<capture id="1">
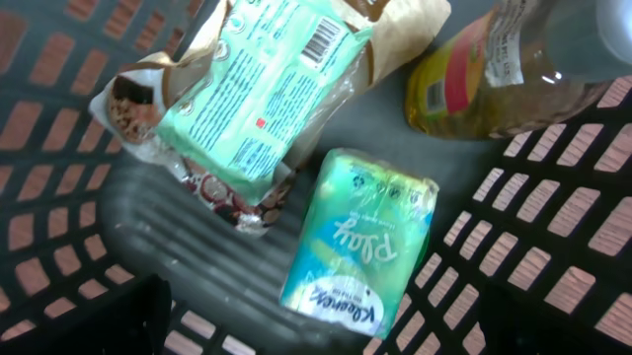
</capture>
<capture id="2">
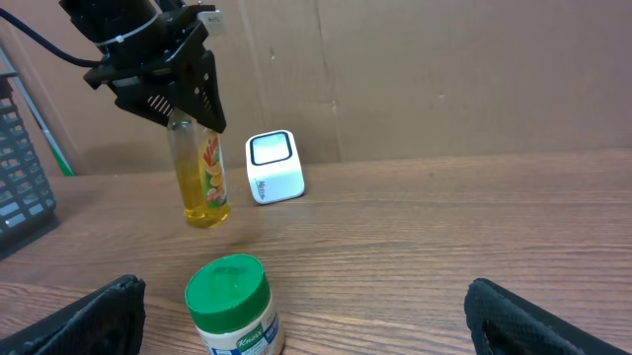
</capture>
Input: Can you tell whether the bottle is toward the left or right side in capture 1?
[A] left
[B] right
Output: B
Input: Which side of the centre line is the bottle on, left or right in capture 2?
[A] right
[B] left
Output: B
